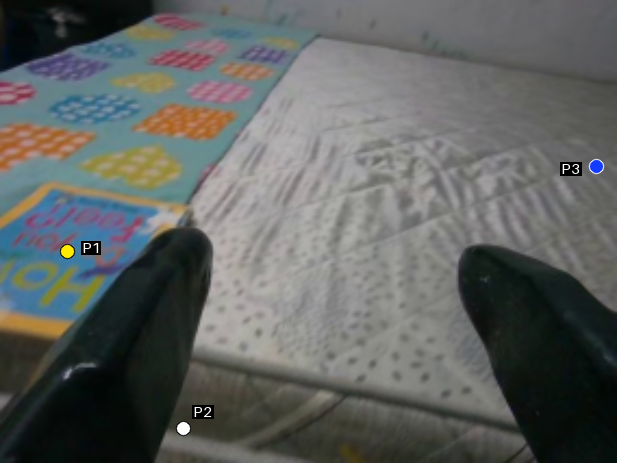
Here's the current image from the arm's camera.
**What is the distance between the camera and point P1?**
34.0 cm

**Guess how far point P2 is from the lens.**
28.8 cm

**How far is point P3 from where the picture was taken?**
67.4 cm

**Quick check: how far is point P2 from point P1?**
18.2 cm

